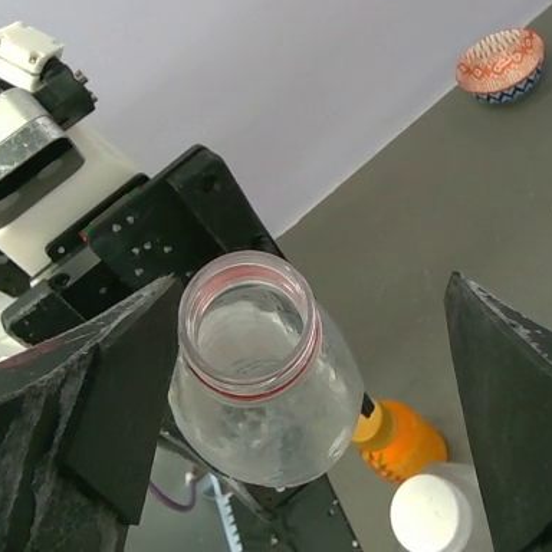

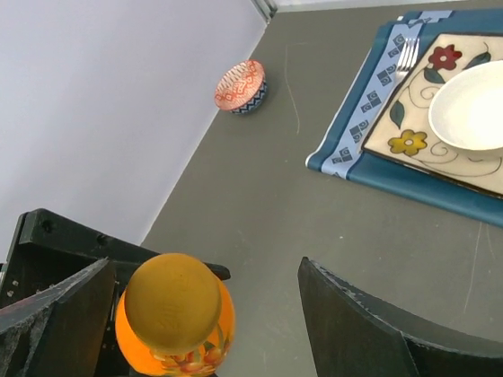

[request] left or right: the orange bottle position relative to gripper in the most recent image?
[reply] left
